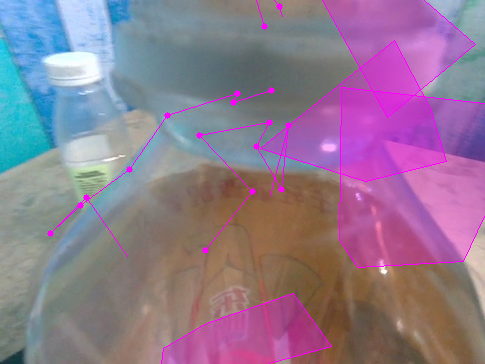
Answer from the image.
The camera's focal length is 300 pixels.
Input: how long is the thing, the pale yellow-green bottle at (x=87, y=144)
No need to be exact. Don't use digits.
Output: Eleven centimetres
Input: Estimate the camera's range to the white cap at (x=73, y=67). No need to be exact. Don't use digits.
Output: Twenty-two centimetres
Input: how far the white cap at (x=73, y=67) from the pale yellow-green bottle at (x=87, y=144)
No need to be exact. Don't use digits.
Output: Six centimetres
